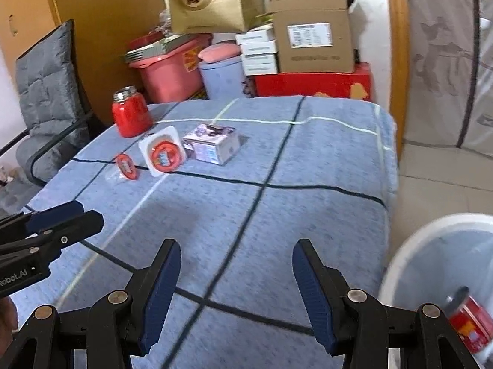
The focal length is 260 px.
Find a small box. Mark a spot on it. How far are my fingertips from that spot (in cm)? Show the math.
Where the fingertips would meet: pixel (236, 253), depth ≈ 12.9 cm
Small box: pixel (209, 142), depth ≈ 36.6 cm
Ahead = object depth − fingertip depth = 36.6 − 12.9 = 23.7 cm
Right of the fingertips ≈ -3.6 cm
Down from the fingertips ≈ -8.9 cm
Distance = √(ahead² + right² + down²) = √(23.7² + (-3.6)² + (-8.9)²) = 25.6 cm
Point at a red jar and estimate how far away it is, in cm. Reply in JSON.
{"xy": [133, 119], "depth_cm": 53.0}
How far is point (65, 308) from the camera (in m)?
0.220
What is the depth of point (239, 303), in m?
0.205
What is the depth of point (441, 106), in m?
0.940
